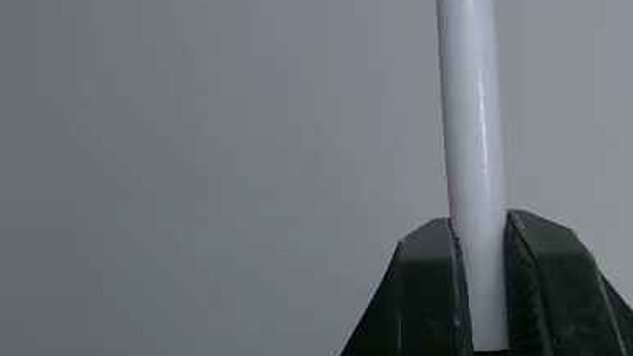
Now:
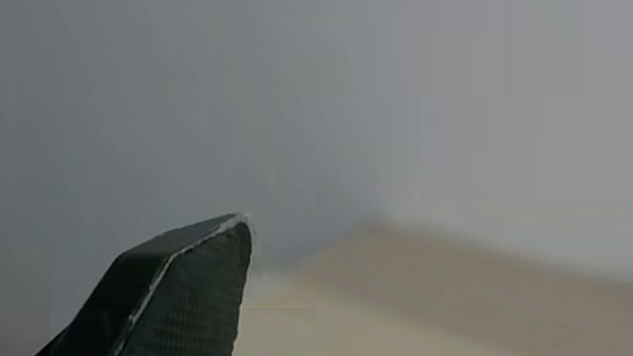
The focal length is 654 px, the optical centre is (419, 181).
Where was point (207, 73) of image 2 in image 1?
[274, 190]
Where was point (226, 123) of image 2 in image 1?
[291, 234]
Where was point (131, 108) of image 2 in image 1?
[198, 227]
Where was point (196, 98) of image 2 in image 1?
[262, 213]
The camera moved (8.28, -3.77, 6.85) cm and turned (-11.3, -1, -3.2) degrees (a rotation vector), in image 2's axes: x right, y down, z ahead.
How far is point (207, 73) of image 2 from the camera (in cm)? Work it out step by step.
Same point in image 1: (274, 190)
Lens distortion: small
Without the rotation = (274, 190) rotated by (11.3, 1, 3.2) degrees = (287, 52)
Shift in x = 287 - 207 = 80 px
Pixels from centre = 287 - 419 = -132 px
Depth = (focal length * move right - pixels from centre * move ahead) / shift = (654 * 8.28 - (-132) * 6.85) / 80 = (5415.12 - (-904.2)) / 80 = 6319.32 / 80 = 79.0 cm
